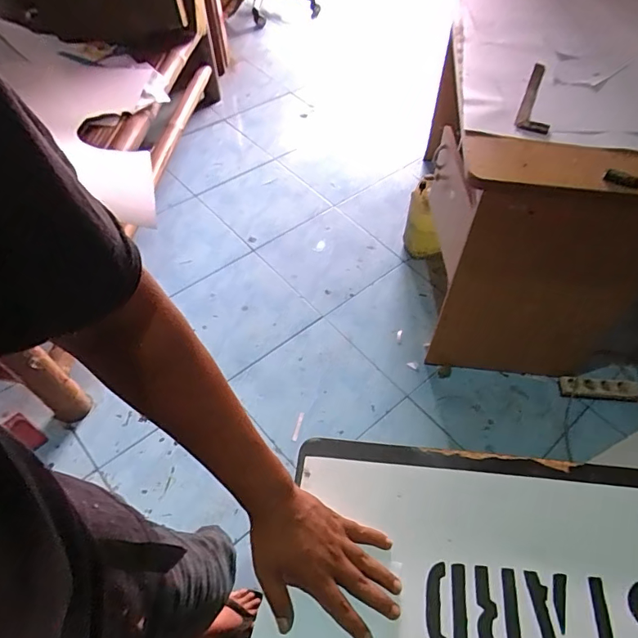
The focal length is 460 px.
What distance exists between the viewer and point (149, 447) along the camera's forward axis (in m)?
1.314

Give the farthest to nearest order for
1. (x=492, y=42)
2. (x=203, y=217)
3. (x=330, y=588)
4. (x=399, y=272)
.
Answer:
(x=203, y=217), (x=399, y=272), (x=492, y=42), (x=330, y=588)

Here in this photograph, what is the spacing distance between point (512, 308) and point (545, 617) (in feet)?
2.919

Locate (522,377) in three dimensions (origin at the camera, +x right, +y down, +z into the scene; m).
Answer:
(0.629, 0.182, 1.371)

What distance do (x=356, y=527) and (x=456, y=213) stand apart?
3.706 feet

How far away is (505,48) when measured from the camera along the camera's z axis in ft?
3.883

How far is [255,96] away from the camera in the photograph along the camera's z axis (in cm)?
251.5

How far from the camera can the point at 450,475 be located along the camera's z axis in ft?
1.640

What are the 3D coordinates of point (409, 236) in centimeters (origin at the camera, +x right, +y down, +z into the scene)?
(33.2, -29.6, 167.8)

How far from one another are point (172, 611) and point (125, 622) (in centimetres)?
9.2

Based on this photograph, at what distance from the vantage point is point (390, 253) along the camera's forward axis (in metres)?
1.732

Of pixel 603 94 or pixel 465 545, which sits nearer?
pixel 465 545

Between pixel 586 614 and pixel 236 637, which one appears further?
pixel 236 637

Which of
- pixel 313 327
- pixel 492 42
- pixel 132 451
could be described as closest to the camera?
pixel 492 42

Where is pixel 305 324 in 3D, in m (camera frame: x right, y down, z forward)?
(-0.041, 0.021, 1.541)

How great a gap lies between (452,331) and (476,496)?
884 mm

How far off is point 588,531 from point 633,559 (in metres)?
0.050

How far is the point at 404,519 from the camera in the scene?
481 millimetres

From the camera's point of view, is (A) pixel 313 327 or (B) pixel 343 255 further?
(B) pixel 343 255

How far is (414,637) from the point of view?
0.418 meters

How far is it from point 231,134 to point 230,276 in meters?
0.949

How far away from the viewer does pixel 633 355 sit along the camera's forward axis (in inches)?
55.53

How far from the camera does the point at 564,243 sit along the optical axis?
0.970 meters
